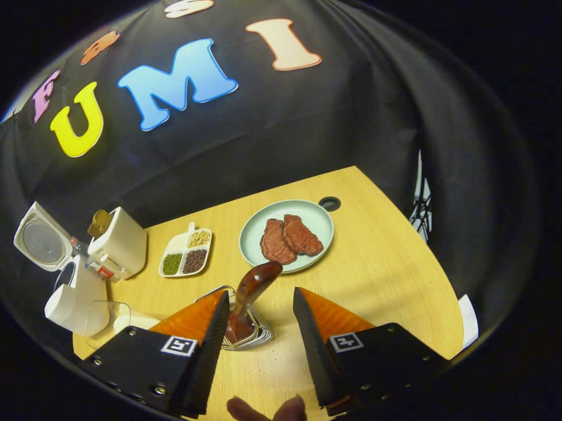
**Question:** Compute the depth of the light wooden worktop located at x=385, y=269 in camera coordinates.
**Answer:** The camera is 28.4 centimeters from the light wooden worktop located at x=385, y=269.

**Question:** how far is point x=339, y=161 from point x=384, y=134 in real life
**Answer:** My estimate is 19.1 centimeters.

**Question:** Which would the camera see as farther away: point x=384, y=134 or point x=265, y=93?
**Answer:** I think point x=384, y=134.

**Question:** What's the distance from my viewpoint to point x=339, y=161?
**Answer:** It's 59.0 centimeters away.

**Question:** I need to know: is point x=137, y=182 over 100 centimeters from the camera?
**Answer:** no

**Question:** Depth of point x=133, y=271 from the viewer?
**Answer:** Close to 42.3 centimeters.

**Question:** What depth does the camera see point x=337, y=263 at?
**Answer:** Close to 32.4 centimeters.

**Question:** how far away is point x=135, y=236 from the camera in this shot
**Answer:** That's 47.7 centimeters.

